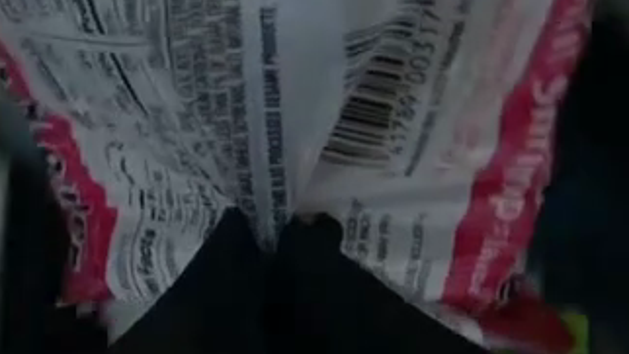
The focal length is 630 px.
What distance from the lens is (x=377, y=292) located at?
0.075 metres

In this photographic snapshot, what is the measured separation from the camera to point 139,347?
6.0 cm

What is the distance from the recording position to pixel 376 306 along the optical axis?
0.072 meters

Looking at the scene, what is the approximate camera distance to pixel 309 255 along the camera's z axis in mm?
85

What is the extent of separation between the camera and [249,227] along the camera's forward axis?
0.306 ft

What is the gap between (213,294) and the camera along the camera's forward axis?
7.2 centimetres
